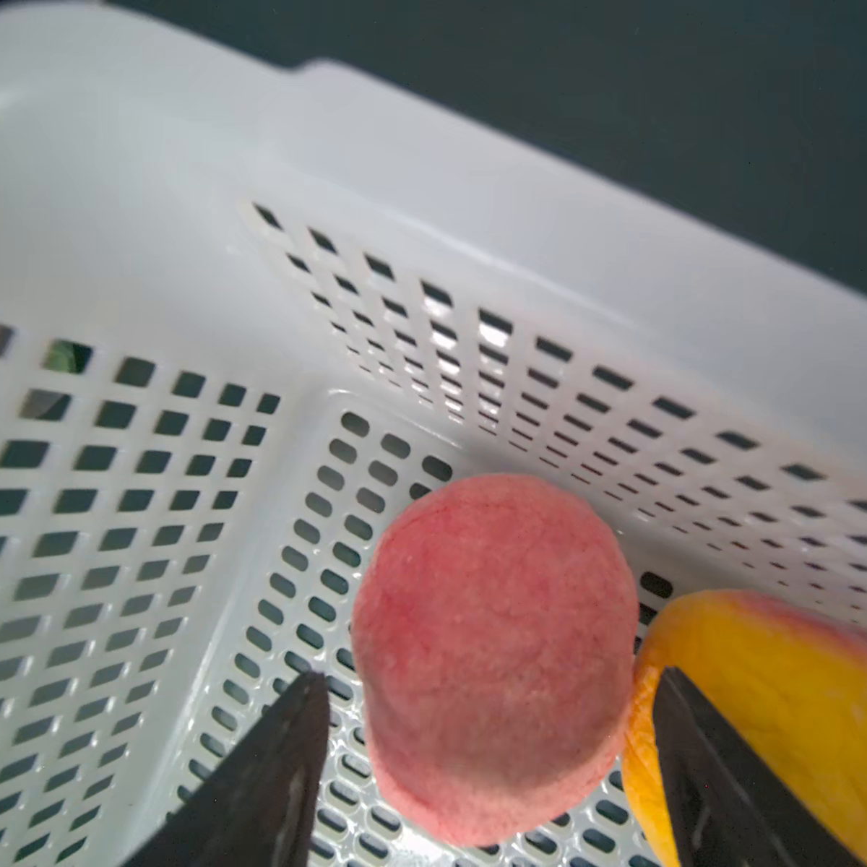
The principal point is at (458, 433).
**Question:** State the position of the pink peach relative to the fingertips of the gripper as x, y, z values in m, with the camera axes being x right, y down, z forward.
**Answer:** 0.001, -0.011, -0.007

